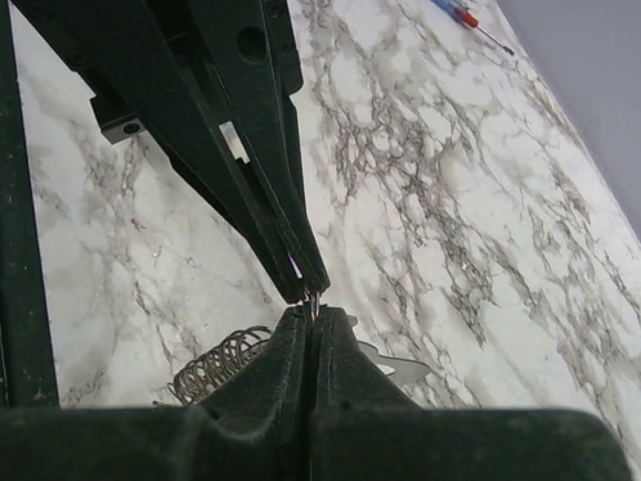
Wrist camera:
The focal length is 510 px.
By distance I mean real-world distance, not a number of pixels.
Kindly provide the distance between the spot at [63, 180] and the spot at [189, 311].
6.3 inches
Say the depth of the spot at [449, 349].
19.3 inches
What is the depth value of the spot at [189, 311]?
16.7 inches
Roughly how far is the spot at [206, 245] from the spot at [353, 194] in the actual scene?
6.7 inches
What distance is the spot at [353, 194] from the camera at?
21.3 inches
